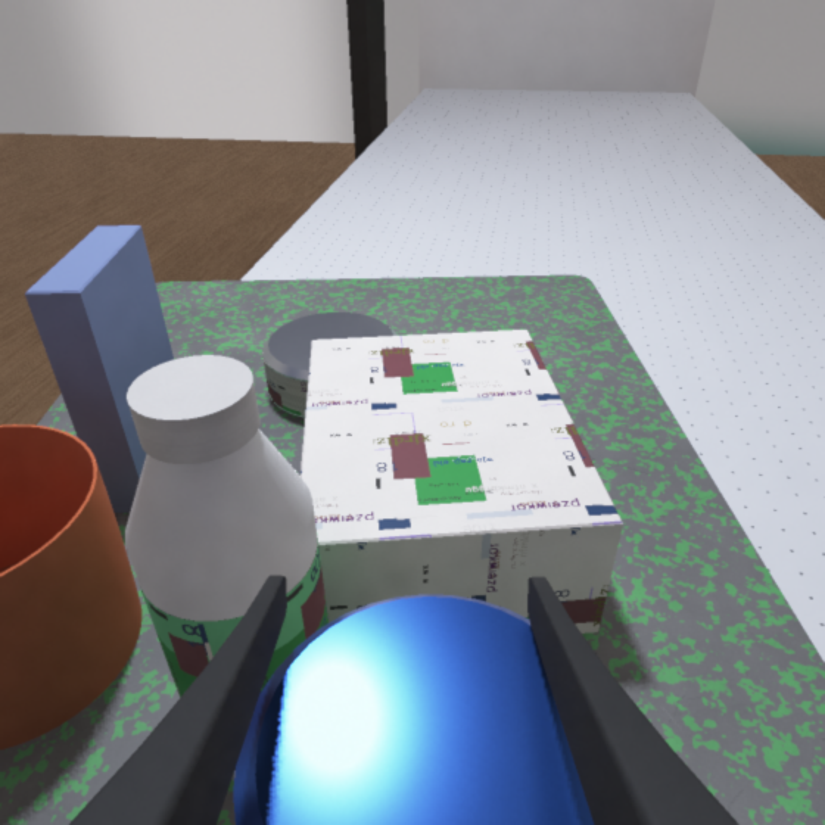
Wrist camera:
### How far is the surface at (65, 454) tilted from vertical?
0°

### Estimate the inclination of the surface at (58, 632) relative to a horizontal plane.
89°

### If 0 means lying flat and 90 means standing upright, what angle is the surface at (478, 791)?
0°

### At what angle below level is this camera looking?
34°

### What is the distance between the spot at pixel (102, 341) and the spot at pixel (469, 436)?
162 mm

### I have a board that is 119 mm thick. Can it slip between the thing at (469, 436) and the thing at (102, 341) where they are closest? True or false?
false

